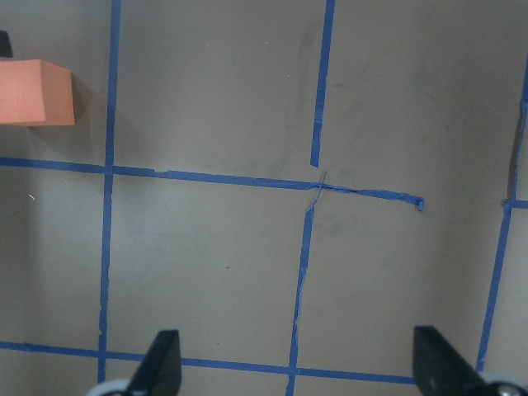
1. Operator question: is the orange block on the right of the gripper? Yes or no?
no
2. What's the vertical misalignment between the gripper heading and the orange block, seen in the wrist cam, in mm? Roughly is fine. Don't use digits.
one hundred forty-seven millimetres up
3. How far must the end effector move forward until its tips are level with the orange block, in mm? Roughly is fine. Don't use digits.
two hundred thirty-nine millimetres
